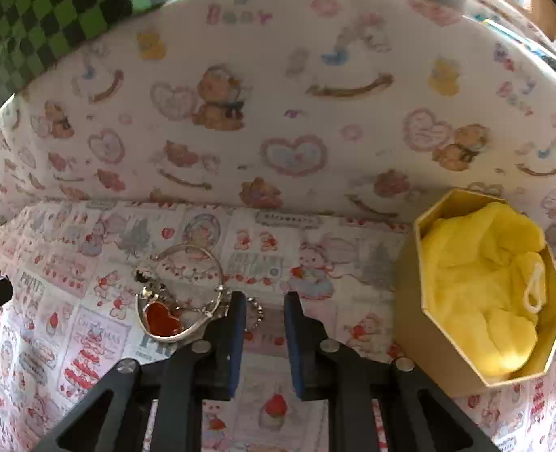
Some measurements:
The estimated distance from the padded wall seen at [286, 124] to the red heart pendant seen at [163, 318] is 12.4 cm.
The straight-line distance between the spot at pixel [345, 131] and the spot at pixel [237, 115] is 5.5 cm.
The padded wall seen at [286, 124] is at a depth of 11.7 cm.
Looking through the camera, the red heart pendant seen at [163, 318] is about 12.2 cm away.
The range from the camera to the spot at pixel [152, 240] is 16.4 cm.
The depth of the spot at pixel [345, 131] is 11.4 cm.
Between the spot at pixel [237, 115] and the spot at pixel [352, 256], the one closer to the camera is the spot at pixel [237, 115].
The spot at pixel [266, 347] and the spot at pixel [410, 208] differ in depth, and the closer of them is the spot at pixel [266, 347].
